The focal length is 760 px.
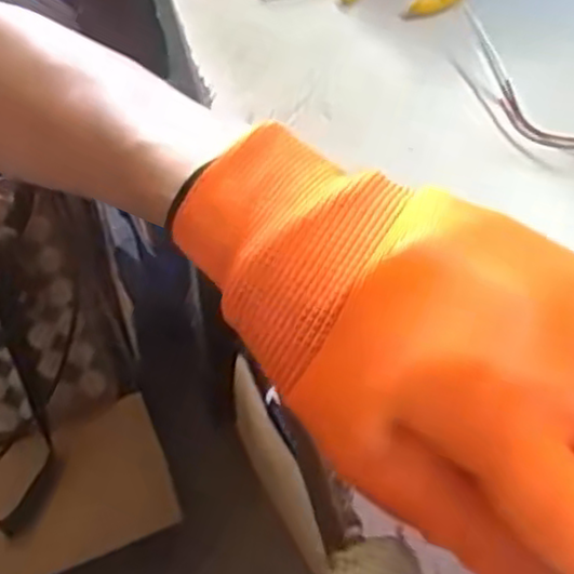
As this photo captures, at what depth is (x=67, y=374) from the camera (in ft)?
2.920

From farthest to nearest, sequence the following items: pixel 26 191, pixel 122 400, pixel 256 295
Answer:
pixel 122 400 → pixel 26 191 → pixel 256 295

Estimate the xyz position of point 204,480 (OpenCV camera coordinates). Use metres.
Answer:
(-0.111, 0.249, 1.036)

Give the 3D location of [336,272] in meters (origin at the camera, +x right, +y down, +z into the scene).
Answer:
(0.014, -0.005, 0.229)

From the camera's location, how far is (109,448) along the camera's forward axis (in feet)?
3.030

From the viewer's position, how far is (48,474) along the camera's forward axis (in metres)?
0.907

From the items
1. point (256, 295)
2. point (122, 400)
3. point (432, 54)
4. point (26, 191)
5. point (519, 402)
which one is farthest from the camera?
point (122, 400)

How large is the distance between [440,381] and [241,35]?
0.910 feet

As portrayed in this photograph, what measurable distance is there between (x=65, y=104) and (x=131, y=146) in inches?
1.92

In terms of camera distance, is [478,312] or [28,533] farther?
[28,533]

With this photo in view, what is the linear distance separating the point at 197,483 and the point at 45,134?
78.7cm

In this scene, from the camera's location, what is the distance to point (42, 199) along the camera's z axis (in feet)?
2.782

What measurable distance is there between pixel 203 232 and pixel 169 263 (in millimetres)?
610

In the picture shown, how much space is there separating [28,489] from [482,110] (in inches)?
28.46

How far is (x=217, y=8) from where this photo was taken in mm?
434

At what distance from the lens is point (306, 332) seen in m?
0.233

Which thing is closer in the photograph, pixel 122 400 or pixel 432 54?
pixel 432 54

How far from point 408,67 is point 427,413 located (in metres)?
0.253

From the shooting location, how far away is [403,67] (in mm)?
411

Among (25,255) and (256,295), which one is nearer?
(256,295)

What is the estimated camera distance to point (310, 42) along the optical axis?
0.422 m

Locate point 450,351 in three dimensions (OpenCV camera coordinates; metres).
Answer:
(0.042, 0.016, 0.209)

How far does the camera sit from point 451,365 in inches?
8.14
